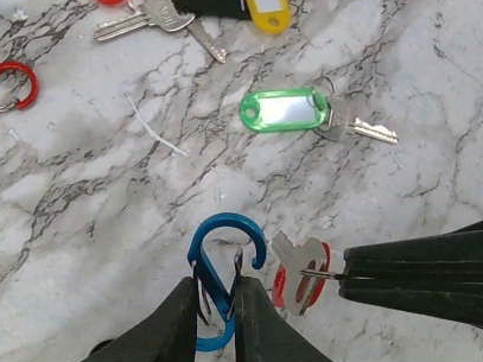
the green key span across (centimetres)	2.2
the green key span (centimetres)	5.0
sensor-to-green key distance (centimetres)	25.2
